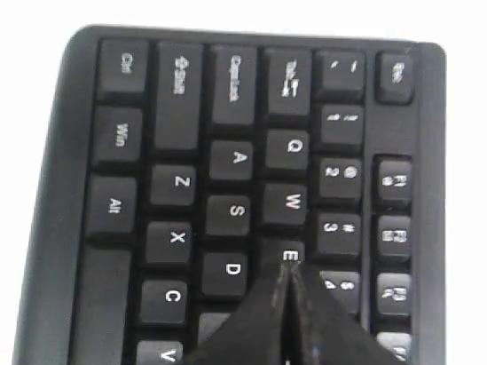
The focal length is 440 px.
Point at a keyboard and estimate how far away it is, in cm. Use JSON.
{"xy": [178, 134], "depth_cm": 14.9}
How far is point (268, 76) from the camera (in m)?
0.15
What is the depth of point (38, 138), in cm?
16.0
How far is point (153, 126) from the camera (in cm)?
15.0
